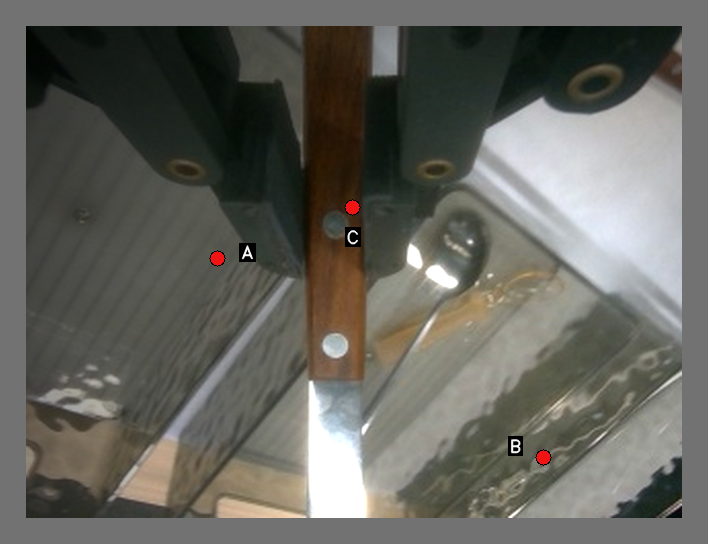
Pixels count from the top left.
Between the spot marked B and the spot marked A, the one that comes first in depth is the spot marked A.
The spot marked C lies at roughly 8.5 centimetres from the camera.
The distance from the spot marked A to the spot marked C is 18.4 centimetres.
